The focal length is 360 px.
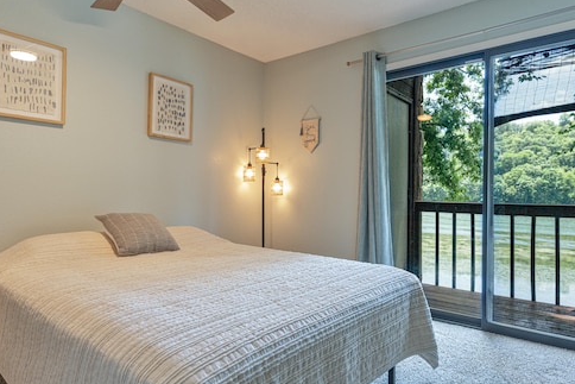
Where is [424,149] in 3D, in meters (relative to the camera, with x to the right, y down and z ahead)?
(1.26, -0.39, 3.37)

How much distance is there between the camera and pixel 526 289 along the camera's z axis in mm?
2919

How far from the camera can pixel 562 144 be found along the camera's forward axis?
2623 mm

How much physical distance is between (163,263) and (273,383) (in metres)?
1.18

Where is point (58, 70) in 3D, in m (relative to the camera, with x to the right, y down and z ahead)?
(-1.54, -0.82, 2.41)

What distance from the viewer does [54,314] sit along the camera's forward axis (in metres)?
1.24

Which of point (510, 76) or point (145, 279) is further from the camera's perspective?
point (510, 76)

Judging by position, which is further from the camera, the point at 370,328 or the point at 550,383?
the point at 550,383

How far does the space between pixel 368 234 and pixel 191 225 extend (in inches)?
62.8

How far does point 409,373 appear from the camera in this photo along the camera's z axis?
2128mm

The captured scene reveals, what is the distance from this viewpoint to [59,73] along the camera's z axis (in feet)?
7.94

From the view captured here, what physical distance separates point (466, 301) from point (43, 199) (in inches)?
134

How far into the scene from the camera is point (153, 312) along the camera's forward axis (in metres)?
1.18

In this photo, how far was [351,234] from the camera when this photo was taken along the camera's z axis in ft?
11.3

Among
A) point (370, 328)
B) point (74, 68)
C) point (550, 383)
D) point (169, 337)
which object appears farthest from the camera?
point (74, 68)

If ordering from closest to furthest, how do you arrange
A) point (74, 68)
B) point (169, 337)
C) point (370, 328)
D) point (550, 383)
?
point (169, 337), point (370, 328), point (550, 383), point (74, 68)

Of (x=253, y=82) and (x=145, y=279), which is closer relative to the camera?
(x=145, y=279)

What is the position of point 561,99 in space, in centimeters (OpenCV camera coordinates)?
(196, -66, 264)

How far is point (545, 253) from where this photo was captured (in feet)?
9.41

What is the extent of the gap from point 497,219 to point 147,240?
258cm

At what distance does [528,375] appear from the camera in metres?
2.12

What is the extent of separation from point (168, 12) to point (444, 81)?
240cm

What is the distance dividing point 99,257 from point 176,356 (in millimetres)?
1449
